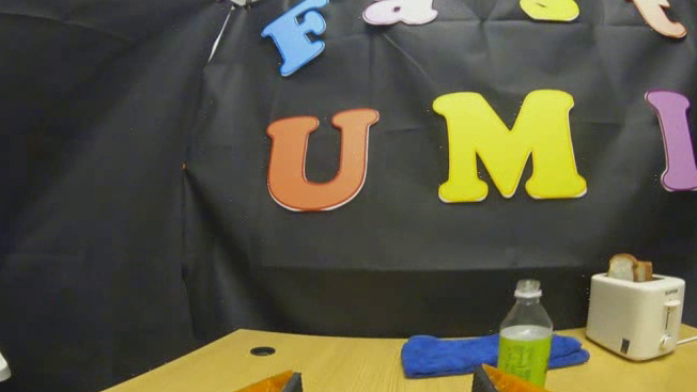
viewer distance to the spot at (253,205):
87 cm
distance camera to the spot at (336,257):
77 cm
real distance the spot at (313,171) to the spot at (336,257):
25 cm
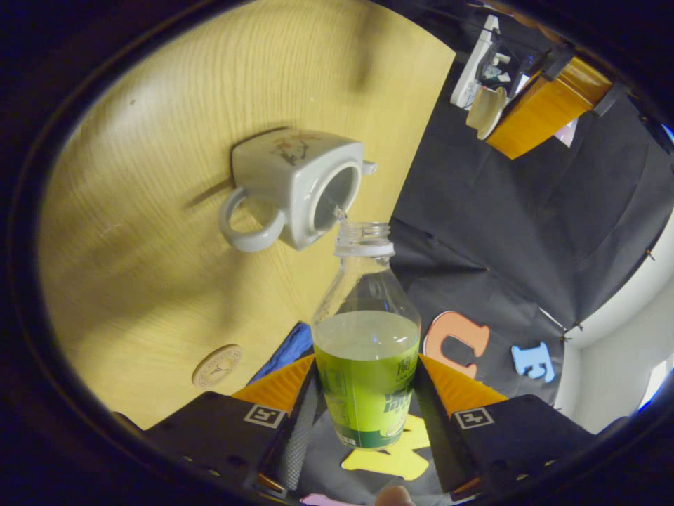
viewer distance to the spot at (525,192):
67 cm
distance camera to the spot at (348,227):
12 cm
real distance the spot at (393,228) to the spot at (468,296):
52 cm
